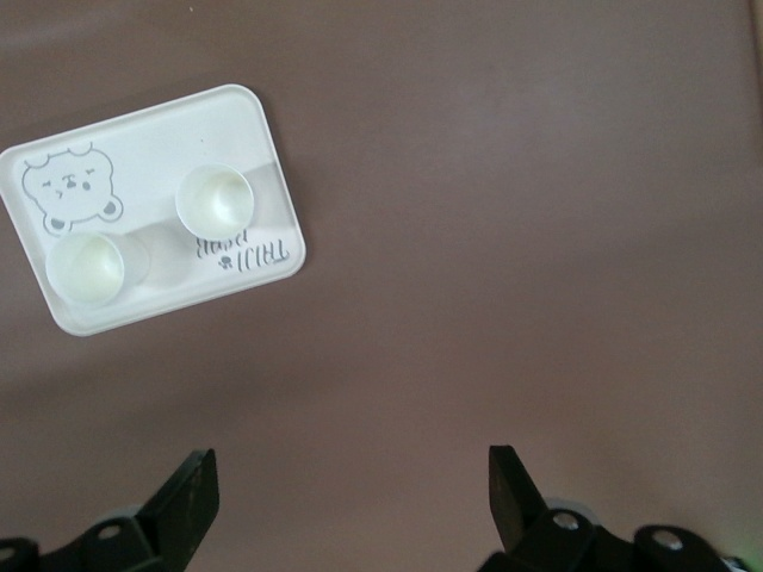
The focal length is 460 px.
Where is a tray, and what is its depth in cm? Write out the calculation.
Pixel: (123, 166)
Endpoints: (24, 249), (281, 173)
Apparent span = sqrt((281 - 24)^2 + (249 - 173)^2) = 268 px
True span ≈ 31.1 cm
Distance = focal length * true span / apparent span = 460 * 31.1 / 268 = 53.4 cm
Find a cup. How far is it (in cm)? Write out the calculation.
Pixel: (212, 197)
Endpoints: (194, 171), (236, 234)
Apparent span = sqrt((236 - 194)^2 + (234 - 171)^2) = 76 px
True span ≈ 8.2 cm
Distance = focal length * true span / apparent span = 460 * 8.2 / 76 = 49.6 cm
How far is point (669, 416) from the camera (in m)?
0.594
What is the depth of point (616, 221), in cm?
54.9
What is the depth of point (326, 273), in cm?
54.8
